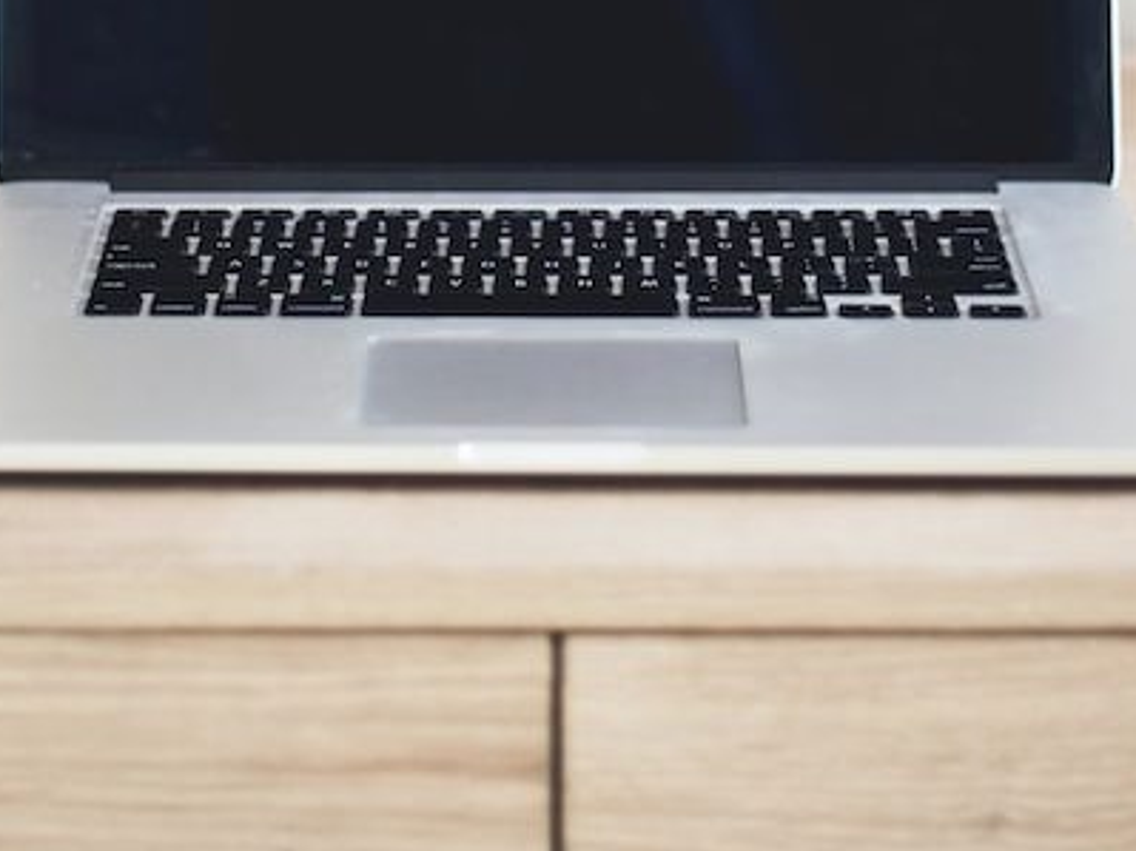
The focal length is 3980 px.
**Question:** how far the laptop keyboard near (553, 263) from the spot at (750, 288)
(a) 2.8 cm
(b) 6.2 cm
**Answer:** b

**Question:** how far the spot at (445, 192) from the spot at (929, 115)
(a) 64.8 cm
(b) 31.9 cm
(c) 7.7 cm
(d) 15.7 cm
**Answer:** d

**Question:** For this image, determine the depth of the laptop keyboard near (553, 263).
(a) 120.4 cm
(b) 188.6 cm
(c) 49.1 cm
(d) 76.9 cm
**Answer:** a

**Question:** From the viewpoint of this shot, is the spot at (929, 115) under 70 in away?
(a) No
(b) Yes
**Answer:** b

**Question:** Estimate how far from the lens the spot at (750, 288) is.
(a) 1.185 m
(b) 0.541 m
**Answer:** a

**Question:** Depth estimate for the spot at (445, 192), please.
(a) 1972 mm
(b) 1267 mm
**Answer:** b

